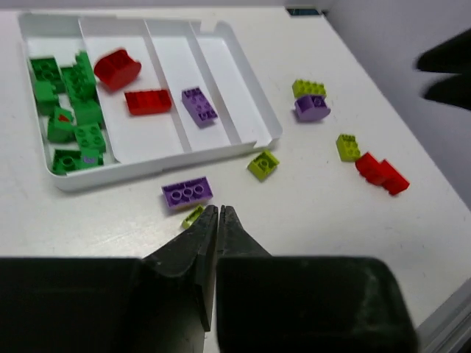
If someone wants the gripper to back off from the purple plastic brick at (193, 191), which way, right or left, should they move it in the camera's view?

Right

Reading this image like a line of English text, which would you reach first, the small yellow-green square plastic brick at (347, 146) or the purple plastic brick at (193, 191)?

The purple plastic brick

